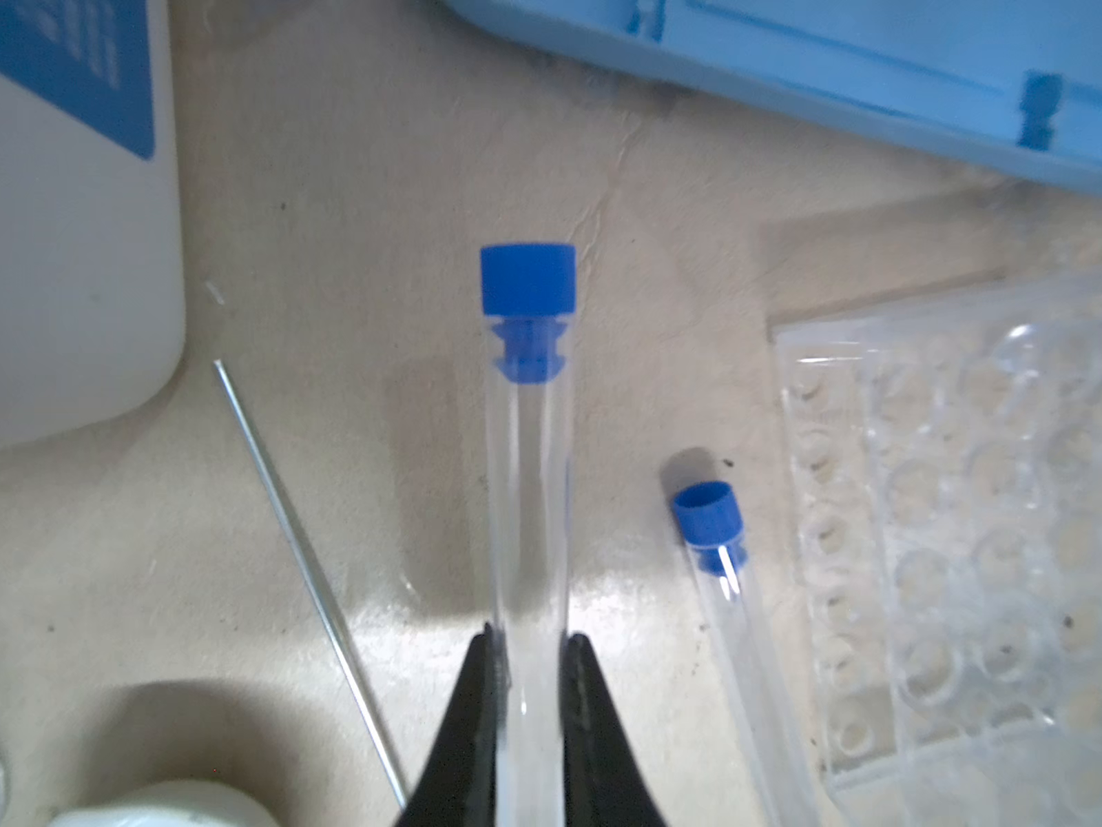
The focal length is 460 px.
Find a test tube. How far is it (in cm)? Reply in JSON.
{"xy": [708, 512], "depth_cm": 11.6}
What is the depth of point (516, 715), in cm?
9.0
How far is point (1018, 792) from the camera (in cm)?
14.4
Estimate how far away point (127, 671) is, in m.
0.117
